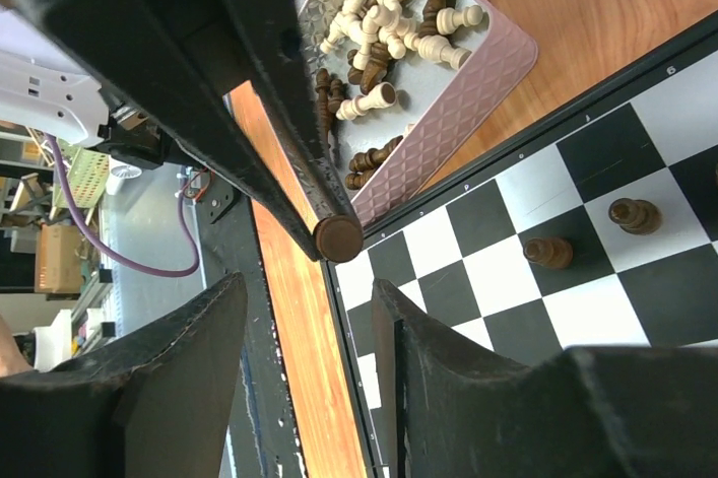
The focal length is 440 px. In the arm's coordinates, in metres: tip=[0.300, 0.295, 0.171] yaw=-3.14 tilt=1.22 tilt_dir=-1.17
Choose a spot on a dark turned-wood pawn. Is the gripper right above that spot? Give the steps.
Dark turned-wood pawn: pixel (548, 252)
Going straight down, the gripper lands at: (495, 291)
Offset right in the image: about 0.038 m
Offset up in the image: about 0.016 m
Image right, in the arm's axes = (cos(yaw), sin(yaw)) = (cos(-3.14), sin(-3.14)) = (-1.000, -0.002)
Image up, in the arm's axes = (-sin(yaw), cos(yaw)) = (0.002, -1.000)
Move = offset right * image right + offset up * image up = 0.038 * (-1.000, -0.002) + 0.016 * (0.002, -1.000) = (-0.038, -0.016) m
Target = tip + move = (0.300, 0.295) + (-0.038, -0.016) = (0.262, 0.279) m
Distance to move = sqrt((-0.038)^2 + (-0.016)^2) = 0.041 m
Lined up (within 0.02 m)? 0.041 >= 0.02, so no
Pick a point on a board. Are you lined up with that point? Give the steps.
Board: pixel (656, 289)
Going straight down, the gripper lands at: (495, 291)
Offset right in the image: about 0.072 m
Offset up in the image: about -0.002 m
Image right, in the arm's axes = (cos(yaw), sin(yaw)) = (cos(-3.14), sin(-3.14)) = (-1.000, -0.002)
Image up, in the arm's axes = (-sin(yaw), cos(yaw)) = (0.002, -1.000)
Move = offset right * image right + offset up * image up = 0.072 * (-1.000, -0.002) + (-0.002) * (0.002, -1.000) = (-0.072, 0.002) m
Target = tip + move = (0.300, 0.295) + (-0.072, 0.002) = (0.228, 0.297) m
Distance to move = sqrt((-0.072)^2 + 0.002^2) = 0.072 m
Lined up (within 0.02 m)? 0.072 >= 0.02, so no
